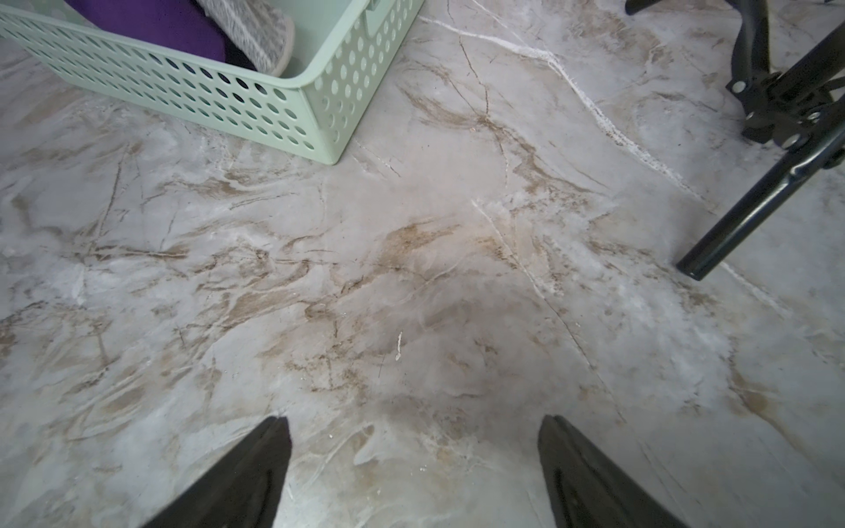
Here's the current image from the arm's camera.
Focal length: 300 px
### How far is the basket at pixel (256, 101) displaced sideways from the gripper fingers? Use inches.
Left: 4.5 in.

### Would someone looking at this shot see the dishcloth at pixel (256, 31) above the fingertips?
Yep.

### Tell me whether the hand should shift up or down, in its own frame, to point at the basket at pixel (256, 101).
Up.

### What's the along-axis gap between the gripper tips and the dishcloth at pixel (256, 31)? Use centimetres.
Around 22.5 cm.

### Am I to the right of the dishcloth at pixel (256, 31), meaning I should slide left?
Yep.

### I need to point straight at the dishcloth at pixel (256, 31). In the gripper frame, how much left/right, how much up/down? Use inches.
Left: 5.2 in and up: 5.4 in.

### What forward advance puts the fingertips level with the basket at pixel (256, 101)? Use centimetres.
Around 16.9 cm.

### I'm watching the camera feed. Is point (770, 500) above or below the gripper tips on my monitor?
Below.

